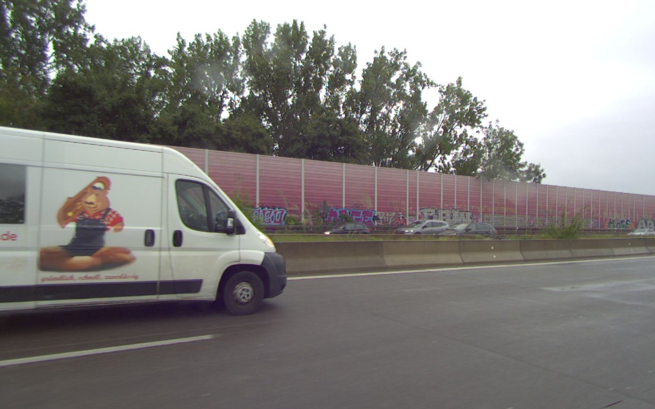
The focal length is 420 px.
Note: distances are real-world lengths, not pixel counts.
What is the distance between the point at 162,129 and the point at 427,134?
31.6m

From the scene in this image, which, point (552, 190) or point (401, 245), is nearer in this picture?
point (401, 245)

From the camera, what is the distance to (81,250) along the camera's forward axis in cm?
519

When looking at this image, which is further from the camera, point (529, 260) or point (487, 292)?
point (529, 260)

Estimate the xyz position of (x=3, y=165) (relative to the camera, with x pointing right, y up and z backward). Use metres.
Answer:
(-3.79, 0.44, -4.81)

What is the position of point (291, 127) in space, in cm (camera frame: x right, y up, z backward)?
(-421, 866, -4987)

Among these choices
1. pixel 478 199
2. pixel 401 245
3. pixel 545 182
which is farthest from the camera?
pixel 545 182

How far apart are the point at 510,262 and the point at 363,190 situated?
2352cm

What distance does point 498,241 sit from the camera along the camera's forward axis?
54.1 ft

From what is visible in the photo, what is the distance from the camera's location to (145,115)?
3233cm

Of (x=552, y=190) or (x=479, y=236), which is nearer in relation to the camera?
(x=479, y=236)

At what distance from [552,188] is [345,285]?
174ft

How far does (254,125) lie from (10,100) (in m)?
17.4

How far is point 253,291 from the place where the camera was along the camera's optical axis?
8.21 m

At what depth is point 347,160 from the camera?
37062 millimetres

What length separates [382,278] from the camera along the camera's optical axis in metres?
10.2

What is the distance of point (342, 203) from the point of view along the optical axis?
36.7 meters

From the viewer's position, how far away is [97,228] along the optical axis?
5357mm

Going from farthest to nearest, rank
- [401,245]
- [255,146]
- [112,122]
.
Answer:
[255,146] → [112,122] → [401,245]

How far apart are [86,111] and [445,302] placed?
29.7 meters

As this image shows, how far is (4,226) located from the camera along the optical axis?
4.78 metres

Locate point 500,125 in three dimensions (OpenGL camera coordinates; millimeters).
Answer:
(19397, 8558, -48982)

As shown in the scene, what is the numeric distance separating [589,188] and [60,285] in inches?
2605
